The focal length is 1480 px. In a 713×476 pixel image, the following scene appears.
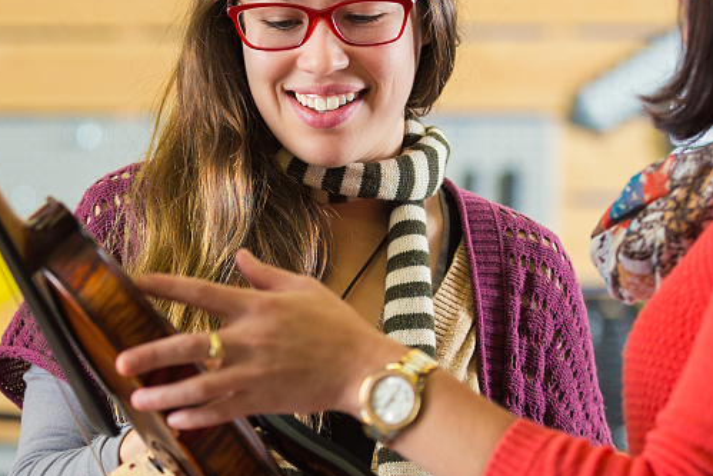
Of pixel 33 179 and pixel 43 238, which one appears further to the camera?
pixel 33 179

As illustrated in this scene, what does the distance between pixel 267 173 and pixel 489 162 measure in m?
2.66

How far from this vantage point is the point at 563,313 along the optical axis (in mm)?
1487

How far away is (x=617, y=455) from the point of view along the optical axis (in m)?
0.89

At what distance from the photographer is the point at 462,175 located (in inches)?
155

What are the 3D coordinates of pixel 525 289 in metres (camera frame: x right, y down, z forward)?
(0.16, 0.05, 1.47)

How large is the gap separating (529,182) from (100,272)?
322 centimetres

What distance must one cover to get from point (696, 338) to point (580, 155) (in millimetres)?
3160

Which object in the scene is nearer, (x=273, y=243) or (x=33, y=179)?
(x=273, y=243)

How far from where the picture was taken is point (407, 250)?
1393 millimetres

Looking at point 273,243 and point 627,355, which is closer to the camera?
point 627,355

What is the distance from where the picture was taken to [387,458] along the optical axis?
1.34 metres

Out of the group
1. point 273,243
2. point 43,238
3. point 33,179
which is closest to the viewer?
point 43,238

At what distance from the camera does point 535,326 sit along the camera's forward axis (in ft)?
4.76

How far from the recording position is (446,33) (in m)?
1.47

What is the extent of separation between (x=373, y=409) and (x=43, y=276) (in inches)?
8.2

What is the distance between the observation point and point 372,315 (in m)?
1.40

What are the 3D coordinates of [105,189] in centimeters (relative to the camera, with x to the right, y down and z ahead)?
(-25, -5, 144)

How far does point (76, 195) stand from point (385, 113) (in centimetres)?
270

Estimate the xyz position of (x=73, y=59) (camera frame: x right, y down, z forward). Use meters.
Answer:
(-0.78, -0.49, 4.03)

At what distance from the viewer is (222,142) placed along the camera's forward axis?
1.39 metres

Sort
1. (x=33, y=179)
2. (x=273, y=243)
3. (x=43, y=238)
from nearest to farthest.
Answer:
(x=43, y=238), (x=273, y=243), (x=33, y=179)

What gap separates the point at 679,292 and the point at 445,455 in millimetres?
185
